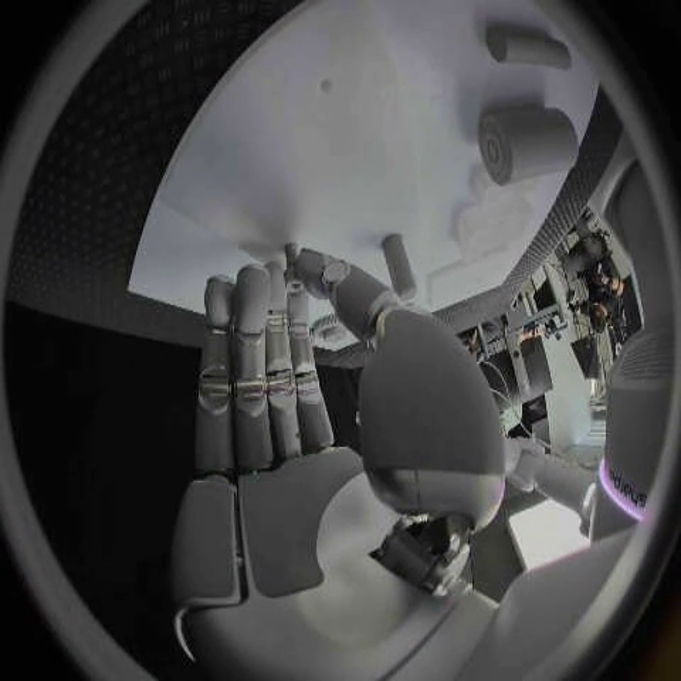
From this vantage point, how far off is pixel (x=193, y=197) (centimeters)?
About 7 centimeters
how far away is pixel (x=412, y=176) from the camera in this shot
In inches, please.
About 4 inches
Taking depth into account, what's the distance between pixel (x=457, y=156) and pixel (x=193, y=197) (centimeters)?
About 15 centimeters
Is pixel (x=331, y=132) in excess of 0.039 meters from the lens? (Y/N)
Y
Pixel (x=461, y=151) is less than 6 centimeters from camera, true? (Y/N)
N
